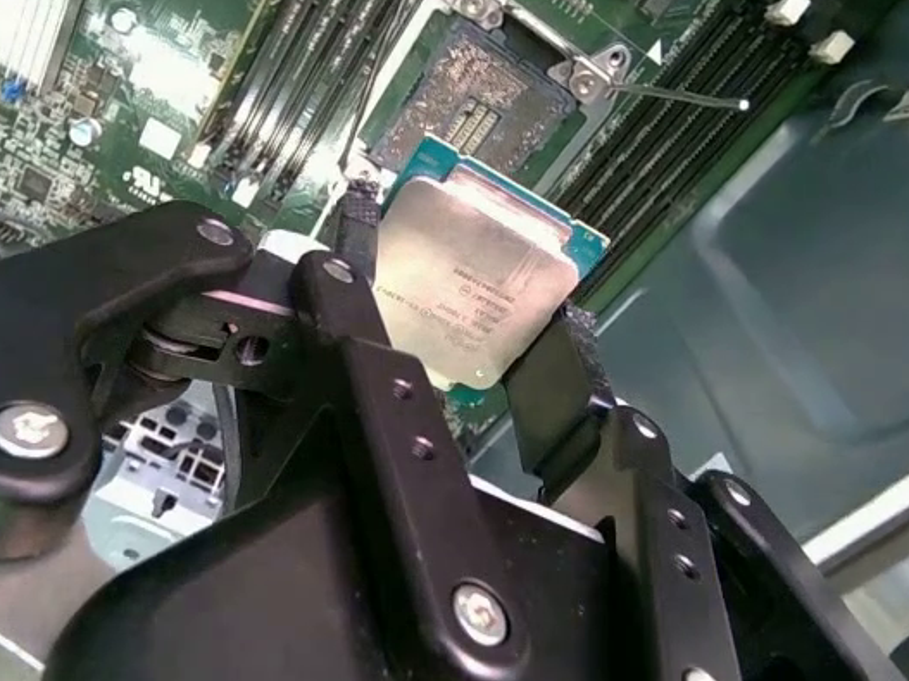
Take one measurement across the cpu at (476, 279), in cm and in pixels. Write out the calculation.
Physical size ≈ 4.2 cm
Opposite edges: (379, 220), (545, 321)
Size in the image = √((545 - 379)² + (321 - 220)²) = 194 px
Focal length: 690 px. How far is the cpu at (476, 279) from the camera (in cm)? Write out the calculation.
Distance = focal length · physical size / size in the image = 690 · 4.2 / 194 = 14.9 cm
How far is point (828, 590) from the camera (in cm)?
9.7
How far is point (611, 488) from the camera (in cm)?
10.3
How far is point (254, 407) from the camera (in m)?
0.108
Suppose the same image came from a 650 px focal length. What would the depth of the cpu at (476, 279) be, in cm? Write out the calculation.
Distance = focal length · physical size / size in the image = 650 · 4.2 / 194 = 14.1 cm
